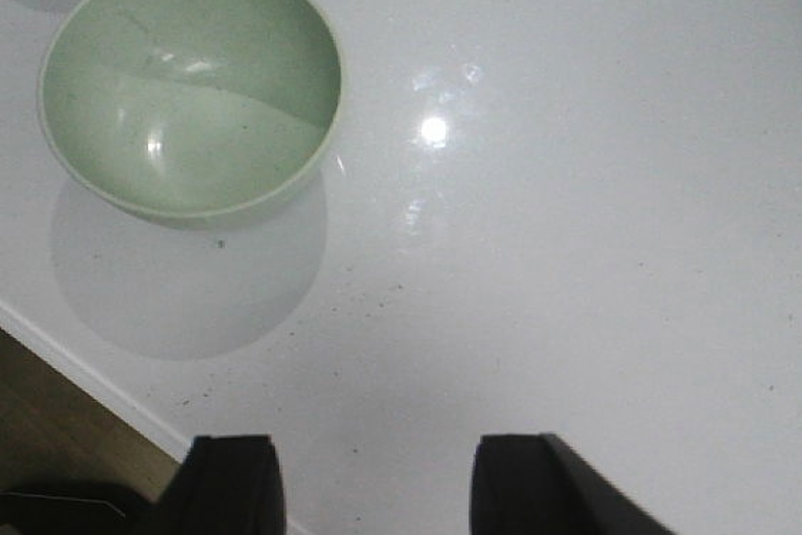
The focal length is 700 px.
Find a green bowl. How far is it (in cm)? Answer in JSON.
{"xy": [188, 87], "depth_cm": 36.3}
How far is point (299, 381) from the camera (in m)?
0.330
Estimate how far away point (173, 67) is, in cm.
35.8
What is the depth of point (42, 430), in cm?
99.8
